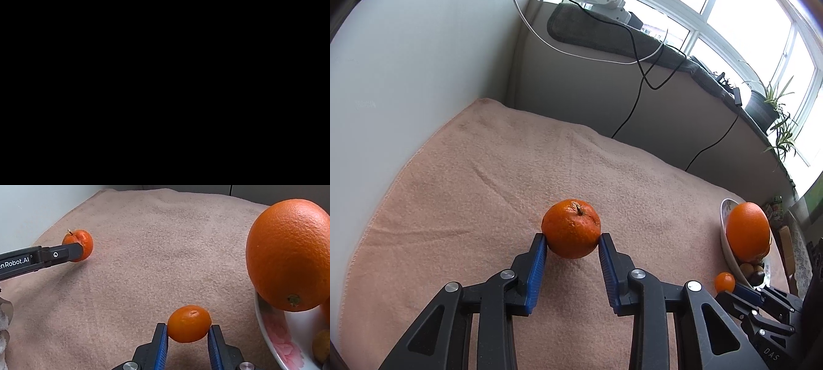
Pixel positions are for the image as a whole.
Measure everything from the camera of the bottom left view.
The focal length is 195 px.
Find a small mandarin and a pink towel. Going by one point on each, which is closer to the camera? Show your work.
Small mandarin: pixel (189, 323), depth: about 11.5 cm
Pink towel: pixel (152, 233), depth: about 24.0 cm
Depths: 11.5 < 24.0
Closer: small mandarin
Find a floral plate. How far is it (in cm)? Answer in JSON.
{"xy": [276, 333], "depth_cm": 10.9}
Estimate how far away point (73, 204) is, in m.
0.338
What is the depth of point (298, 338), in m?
0.116
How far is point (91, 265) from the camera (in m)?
0.220
